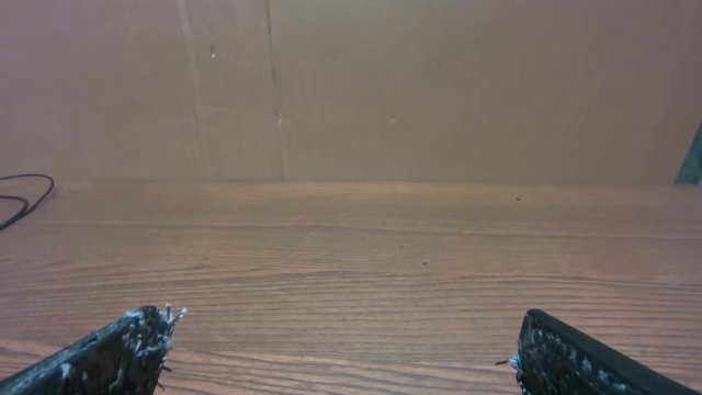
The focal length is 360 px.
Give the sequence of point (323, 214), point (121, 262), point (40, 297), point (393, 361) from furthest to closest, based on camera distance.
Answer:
1. point (323, 214)
2. point (121, 262)
3. point (40, 297)
4. point (393, 361)

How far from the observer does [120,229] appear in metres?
0.511

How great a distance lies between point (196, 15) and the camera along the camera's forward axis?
0.550m

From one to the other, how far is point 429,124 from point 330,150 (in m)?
0.171

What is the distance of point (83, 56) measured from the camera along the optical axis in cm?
59.3

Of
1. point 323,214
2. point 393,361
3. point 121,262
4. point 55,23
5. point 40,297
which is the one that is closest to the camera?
point 393,361

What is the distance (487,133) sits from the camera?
0.578m

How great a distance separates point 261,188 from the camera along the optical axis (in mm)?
625

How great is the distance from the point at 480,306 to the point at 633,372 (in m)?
0.306

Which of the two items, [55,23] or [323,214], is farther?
[55,23]

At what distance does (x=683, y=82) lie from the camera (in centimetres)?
51.9

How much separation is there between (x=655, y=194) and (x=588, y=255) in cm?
24.1

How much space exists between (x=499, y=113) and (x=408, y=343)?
0.408 metres

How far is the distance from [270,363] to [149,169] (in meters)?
0.518

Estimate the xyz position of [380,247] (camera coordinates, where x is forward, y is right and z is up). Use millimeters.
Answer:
(447, 40, -64)

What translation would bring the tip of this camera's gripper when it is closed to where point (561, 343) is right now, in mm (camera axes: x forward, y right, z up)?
(-16, 47, 2)

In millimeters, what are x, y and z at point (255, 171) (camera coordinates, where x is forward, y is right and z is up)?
(648, -169, 44)

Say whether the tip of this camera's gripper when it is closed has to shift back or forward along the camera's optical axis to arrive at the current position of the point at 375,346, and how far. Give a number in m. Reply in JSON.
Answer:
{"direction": "forward", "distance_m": 0.216}

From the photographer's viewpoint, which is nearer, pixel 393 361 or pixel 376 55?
pixel 393 361

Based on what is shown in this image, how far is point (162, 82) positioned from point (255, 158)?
0.196 meters

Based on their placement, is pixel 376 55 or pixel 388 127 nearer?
pixel 376 55

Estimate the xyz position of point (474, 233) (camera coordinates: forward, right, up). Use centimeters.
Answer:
(46.8, 16.6, -4.9)

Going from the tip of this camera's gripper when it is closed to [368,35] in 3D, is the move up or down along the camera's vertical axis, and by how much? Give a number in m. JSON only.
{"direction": "up", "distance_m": 0.277}

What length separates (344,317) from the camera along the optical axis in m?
0.343

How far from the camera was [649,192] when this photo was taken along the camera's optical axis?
21.76 inches

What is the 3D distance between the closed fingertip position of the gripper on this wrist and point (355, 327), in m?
0.252

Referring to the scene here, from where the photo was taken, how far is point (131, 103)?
0.618 m
